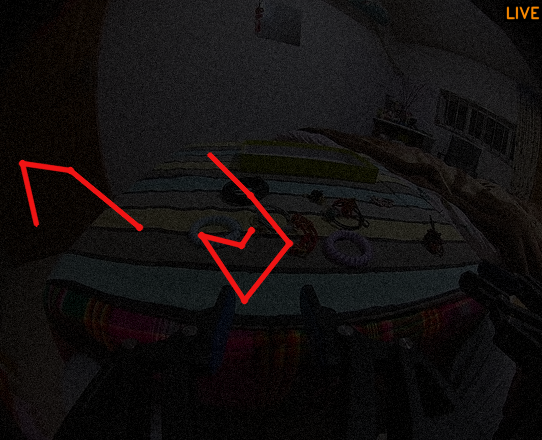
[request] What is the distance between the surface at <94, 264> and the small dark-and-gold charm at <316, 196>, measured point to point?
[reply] 291 mm
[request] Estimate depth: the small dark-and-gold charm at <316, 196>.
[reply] 289 mm
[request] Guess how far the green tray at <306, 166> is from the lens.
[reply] 361 mm
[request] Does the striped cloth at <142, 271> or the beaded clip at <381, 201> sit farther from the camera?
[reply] the beaded clip
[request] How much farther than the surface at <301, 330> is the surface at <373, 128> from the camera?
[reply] 2004 mm
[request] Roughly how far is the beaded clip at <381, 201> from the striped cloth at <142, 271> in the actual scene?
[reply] 356 mm
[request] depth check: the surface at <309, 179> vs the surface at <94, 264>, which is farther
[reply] the surface at <309, 179>
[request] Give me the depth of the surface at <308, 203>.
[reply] 286 mm
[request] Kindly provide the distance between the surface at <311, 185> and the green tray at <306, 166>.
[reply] 48 mm
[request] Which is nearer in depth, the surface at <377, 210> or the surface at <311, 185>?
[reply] the surface at <377, 210>
